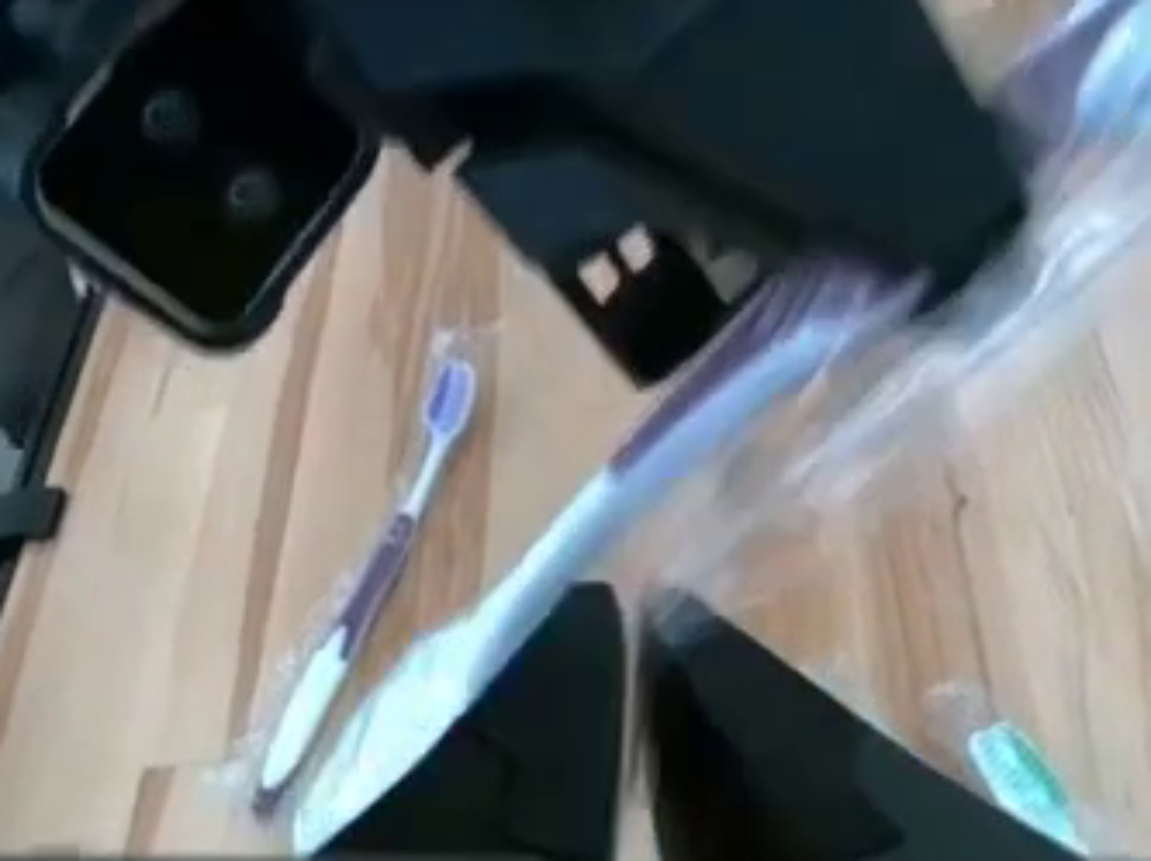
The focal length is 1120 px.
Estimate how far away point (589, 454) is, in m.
0.42
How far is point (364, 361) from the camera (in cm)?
49.6
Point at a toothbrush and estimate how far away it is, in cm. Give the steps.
Location: (447, 406)
Edge pixels: (264, 814), (468, 364)
Apparent span = sqrt((468 - 264)^2 + (814 - 364)^2) = 494 px
True span ≈ 18.4 cm
Distance = focal length * true span / apparent span = 1120 * 18.4 / 494 = 41.7 cm
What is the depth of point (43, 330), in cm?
60.5
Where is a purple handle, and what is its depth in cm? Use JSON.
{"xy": [388, 561], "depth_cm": 42.4}
